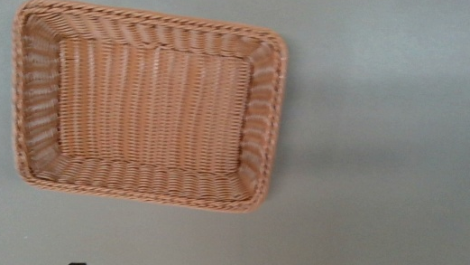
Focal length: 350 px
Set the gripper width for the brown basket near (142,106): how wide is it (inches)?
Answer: Around 9.6 in.
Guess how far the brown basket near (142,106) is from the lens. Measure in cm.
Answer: Around 51.1 cm.
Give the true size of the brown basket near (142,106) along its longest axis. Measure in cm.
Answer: Around 34.5 cm.
